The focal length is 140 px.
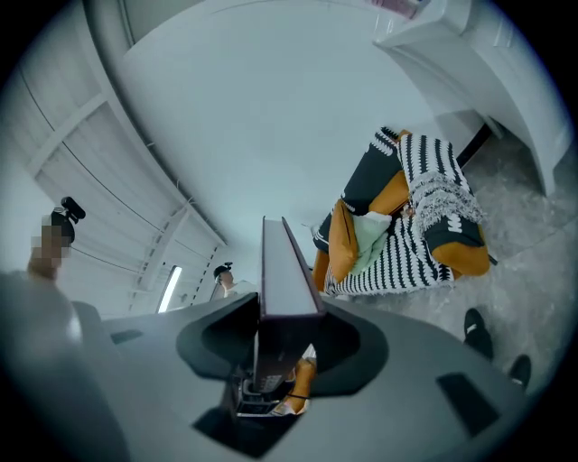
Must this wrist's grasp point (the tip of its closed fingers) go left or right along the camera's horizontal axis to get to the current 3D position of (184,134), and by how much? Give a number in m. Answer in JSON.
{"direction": "left", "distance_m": 0.849}

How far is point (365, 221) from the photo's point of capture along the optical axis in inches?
29.97

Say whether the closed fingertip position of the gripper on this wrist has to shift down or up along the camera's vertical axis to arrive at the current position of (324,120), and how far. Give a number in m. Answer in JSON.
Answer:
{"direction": "up", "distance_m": 0.664}

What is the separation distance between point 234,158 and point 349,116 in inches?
35.64

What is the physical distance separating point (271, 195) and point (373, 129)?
1022 mm

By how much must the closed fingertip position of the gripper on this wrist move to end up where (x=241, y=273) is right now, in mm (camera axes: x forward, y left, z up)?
(3337, 1079, -1061)

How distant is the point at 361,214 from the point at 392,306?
0.793 metres

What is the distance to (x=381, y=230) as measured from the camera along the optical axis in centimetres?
66.3

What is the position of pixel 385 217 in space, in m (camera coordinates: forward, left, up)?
(0.671, -0.589, 0.086)

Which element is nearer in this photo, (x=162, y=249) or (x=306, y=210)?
(x=306, y=210)

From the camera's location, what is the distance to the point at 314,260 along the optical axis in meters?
2.797

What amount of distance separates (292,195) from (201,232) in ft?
8.147

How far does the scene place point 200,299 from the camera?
3118 mm

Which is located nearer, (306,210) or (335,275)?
(335,275)

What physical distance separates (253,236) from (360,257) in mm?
2134

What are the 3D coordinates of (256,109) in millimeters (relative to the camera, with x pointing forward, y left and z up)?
(639, 157, 728)

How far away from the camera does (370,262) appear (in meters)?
0.776

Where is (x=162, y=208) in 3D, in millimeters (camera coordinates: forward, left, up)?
(1631, 1803, 346)

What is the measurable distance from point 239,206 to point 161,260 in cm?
150.3

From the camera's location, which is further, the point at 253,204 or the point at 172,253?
the point at 172,253

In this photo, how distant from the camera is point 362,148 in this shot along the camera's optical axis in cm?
66.7

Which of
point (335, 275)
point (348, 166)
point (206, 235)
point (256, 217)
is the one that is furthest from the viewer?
point (206, 235)

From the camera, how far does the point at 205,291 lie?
321.4cm

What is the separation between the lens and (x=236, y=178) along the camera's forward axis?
1264 mm

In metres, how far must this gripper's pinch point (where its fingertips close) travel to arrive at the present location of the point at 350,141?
0.897

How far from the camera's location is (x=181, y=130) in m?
0.844

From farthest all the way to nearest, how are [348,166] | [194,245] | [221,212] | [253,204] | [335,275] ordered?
[194,245], [221,212], [253,204], [335,275], [348,166]
